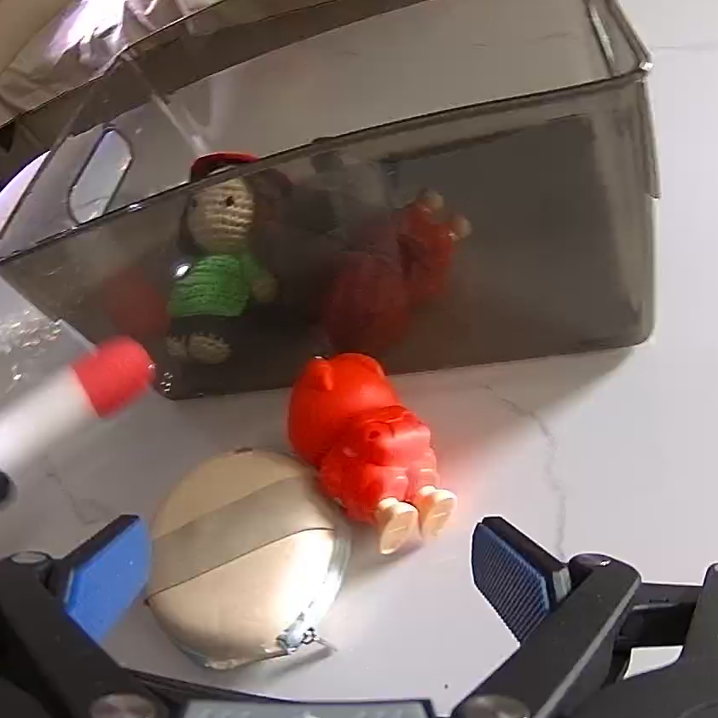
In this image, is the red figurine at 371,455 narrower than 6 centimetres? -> yep
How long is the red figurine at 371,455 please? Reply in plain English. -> About 9.3 centimetres.
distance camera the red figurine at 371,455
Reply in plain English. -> Depth: 25.0 centimetres.
